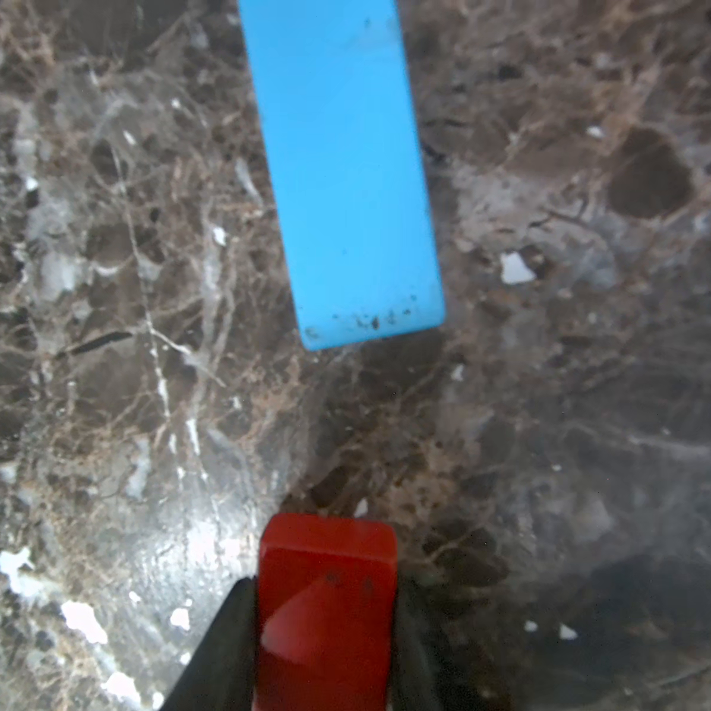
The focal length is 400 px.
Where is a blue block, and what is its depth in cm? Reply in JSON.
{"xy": [323, 48], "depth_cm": 7.3}
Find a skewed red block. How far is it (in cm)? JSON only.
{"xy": [327, 560], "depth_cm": 8.4}
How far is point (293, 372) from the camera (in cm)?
9.5
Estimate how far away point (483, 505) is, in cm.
9.3
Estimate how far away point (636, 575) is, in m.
0.090
